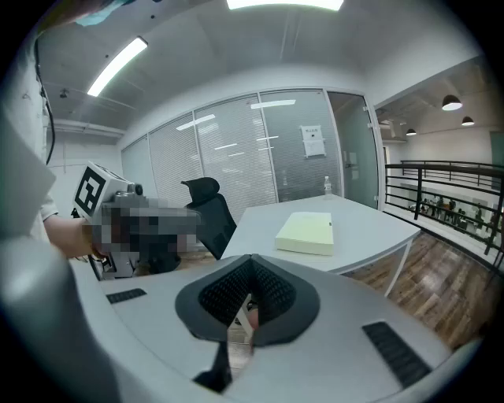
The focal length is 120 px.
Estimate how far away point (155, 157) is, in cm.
179.9
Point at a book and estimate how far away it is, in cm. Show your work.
Position in the image: (306, 232)
Opposite edges: (278, 231), (333, 234)
Span in pixels = sqrt((333 - 278)^2 + (234 - 231)^2) = 55 px
True span: about 23.8 cm
Depth = focal length * true span / span in pixels = 120 * 23.8 / 55 = 51.9 cm
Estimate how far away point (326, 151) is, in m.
1.590
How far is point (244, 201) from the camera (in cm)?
181.1
